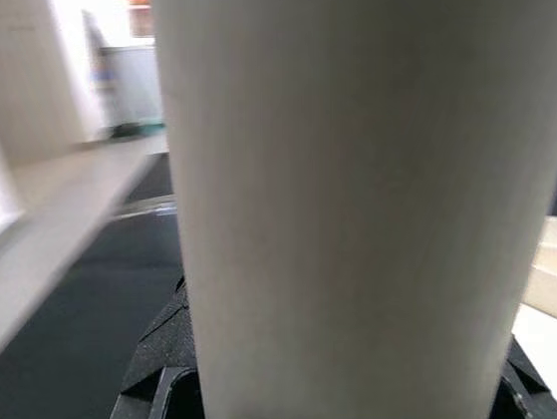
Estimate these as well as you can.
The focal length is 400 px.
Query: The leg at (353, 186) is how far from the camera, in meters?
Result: It's 0.044m away.
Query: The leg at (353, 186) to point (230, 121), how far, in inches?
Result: Estimated: 0.6in.
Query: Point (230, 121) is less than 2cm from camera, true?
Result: No
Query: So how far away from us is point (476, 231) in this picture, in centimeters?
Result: Maybe 4.7cm.
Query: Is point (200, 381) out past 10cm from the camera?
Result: No
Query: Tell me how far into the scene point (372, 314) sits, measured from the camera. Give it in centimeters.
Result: Depth: 5.0cm.
